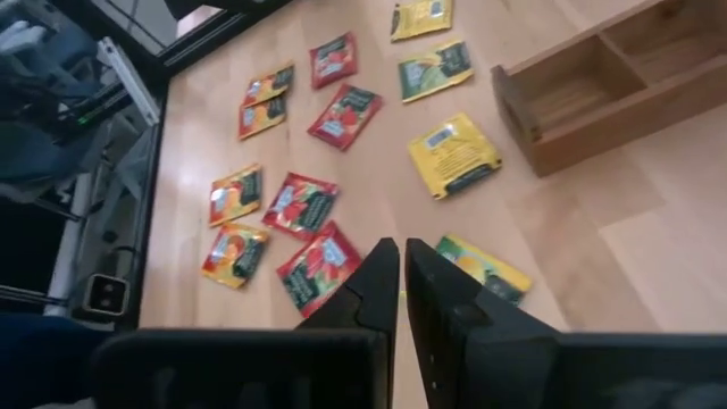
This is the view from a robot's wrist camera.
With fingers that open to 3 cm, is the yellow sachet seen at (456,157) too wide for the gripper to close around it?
yes
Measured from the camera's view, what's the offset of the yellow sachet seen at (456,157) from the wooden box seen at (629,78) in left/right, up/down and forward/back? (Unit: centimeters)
left by 10.7 cm, down by 4.7 cm, forward by 7.2 cm
